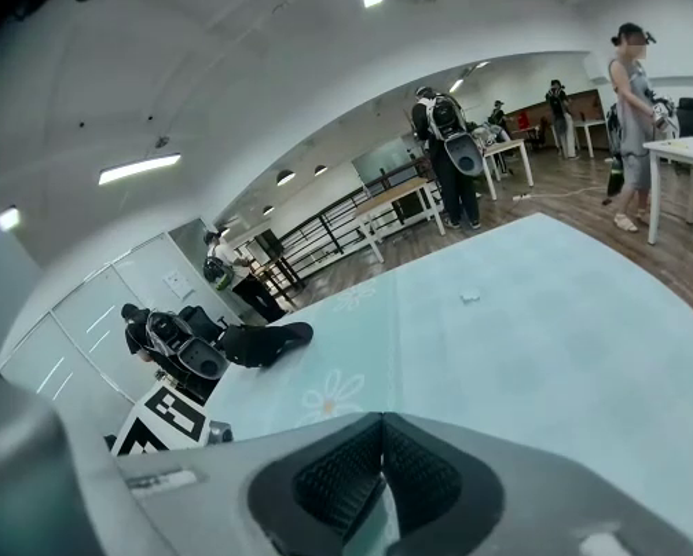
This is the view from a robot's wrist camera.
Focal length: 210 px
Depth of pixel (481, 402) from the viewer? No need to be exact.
Roughly 18 cm from the viewpoint.
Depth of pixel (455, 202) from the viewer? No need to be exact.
Roughly 229 cm from the viewpoint.
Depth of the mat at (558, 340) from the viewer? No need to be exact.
Roughly 18 cm from the viewpoint.
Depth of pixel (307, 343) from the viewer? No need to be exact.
Roughly 55 cm from the viewpoint.
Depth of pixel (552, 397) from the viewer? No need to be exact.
Roughly 13 cm from the viewpoint.
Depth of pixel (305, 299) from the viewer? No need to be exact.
Roughly 337 cm from the viewpoint.
